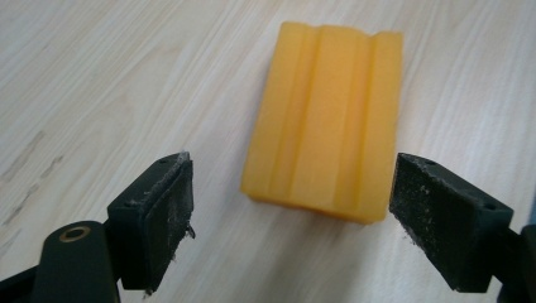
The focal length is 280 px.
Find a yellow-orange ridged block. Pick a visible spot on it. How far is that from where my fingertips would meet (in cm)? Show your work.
Where the fingertips would meet: pixel (291, 169), depth: about 11.4 cm
Yellow-orange ridged block: pixel (319, 167), depth: about 13.2 cm
Forward = object depth - fingertip depth = 13.2 - 11.4 = 1.8 cm
Right of the fingertips: about 1.5 cm
Down from the fingertips: about 0.0 cm
Total distance = sqrt(forward^2 + right^2 + down^2) = sqrt(1.8^2 + 1.5^2 + 0.0^2) = 2.3 cm
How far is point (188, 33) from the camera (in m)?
0.209
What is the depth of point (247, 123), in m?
0.178
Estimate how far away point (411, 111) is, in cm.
16.8
